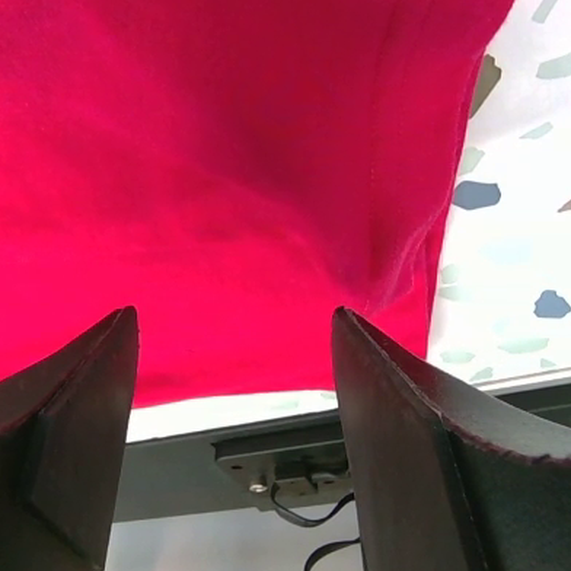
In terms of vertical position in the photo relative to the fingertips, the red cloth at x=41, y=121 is further up.
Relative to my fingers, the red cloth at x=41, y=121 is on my left.
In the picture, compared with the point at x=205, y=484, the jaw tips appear higher.
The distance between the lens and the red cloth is 14.9 centimeters.
